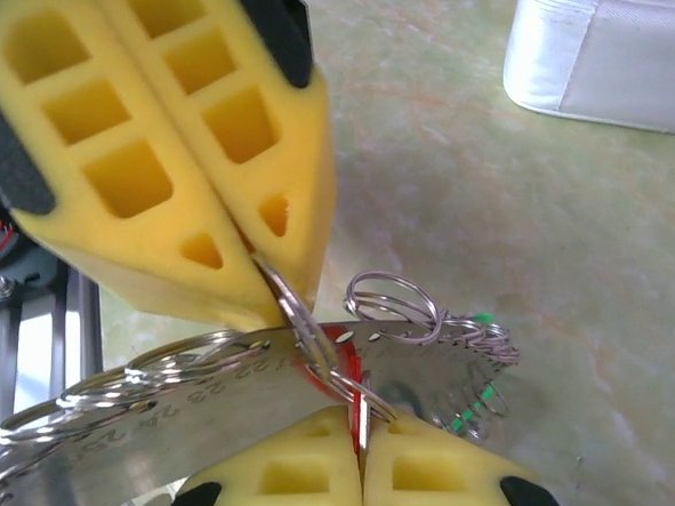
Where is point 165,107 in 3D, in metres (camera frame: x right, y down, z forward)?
(-0.027, -0.022, 0.069)

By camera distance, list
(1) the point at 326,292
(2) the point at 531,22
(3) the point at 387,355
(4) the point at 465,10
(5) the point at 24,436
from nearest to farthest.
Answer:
(5) the point at 24,436
(3) the point at 387,355
(1) the point at 326,292
(2) the point at 531,22
(4) the point at 465,10

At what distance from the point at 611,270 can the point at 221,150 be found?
0.900ft

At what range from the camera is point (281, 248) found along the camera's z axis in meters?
0.07

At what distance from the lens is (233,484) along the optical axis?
0.06 metres

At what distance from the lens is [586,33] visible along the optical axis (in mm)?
291

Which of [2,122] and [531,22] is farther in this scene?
[531,22]

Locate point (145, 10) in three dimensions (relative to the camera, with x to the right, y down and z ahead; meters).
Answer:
(-0.032, -0.040, 0.075)

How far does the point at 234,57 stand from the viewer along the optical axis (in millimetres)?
73

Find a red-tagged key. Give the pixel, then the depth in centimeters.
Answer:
[355,411], 8.4 centimeters

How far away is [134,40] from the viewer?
0.227 ft

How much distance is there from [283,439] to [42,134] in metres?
0.06

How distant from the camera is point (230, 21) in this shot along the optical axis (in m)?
0.07

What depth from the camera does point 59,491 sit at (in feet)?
0.25

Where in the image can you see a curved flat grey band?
(190,403)

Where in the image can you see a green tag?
(473, 408)

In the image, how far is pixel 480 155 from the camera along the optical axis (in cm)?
33.4

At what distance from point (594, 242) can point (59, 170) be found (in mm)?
298

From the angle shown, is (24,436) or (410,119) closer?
(24,436)

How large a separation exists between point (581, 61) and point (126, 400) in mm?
351
